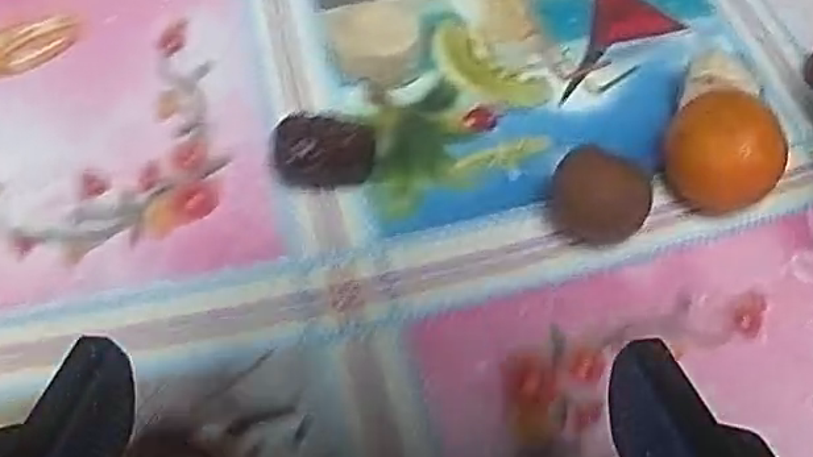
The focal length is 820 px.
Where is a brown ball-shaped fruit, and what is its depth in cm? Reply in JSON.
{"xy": [594, 191], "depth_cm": 17.8}
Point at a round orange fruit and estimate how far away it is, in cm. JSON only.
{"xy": [726, 150], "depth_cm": 18.0}
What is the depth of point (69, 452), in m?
0.089
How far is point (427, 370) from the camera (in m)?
0.175
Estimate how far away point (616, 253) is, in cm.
19.1
